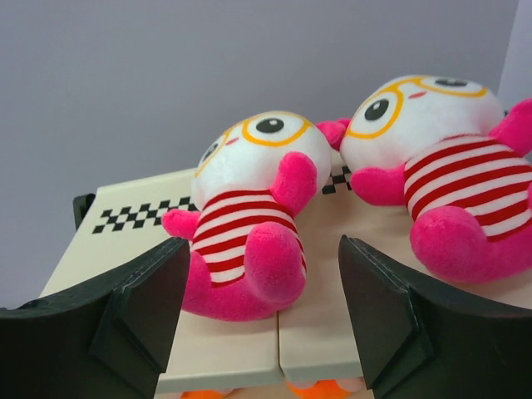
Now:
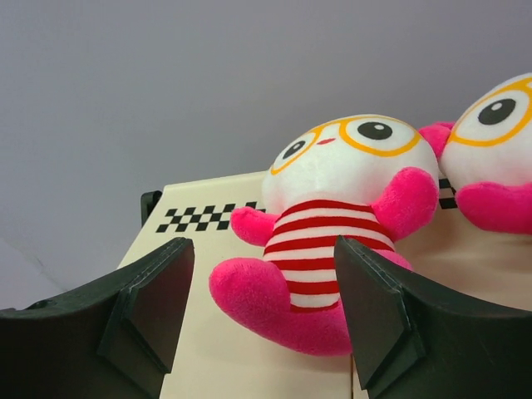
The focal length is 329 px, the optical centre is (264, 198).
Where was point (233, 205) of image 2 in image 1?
[168, 201]
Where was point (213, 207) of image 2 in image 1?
[148, 205]
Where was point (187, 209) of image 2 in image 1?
[122, 208]
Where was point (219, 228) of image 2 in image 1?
[155, 223]
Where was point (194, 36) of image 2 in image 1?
[117, 39]
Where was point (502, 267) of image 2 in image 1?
[389, 233]
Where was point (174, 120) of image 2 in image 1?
[103, 122]
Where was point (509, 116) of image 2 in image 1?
[385, 113]
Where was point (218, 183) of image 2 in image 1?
[151, 182]
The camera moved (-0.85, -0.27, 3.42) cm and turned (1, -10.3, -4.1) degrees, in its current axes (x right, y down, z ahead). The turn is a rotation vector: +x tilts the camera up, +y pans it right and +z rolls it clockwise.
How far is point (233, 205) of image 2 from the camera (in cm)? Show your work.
Same point in image 1: (168, 201)
Lens distortion: small
Without the rotation = (168, 201) rotated by (-1, 10.3, 4.1) degrees = (229, 202)
Parallax in x = 229 - 233 = -4 px, too small to triangulate
Depth ~ 34.8 cm
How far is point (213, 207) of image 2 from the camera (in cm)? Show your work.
Same point in image 1: (148, 205)
Lens distortion: small
Without the rotation = (148, 205) rotated by (-1, 10.3, 4.1) degrees = (211, 204)
Parallax in y = 204 - 207 = -3 px, too small to triangulate
Depth ~ 35.6 cm
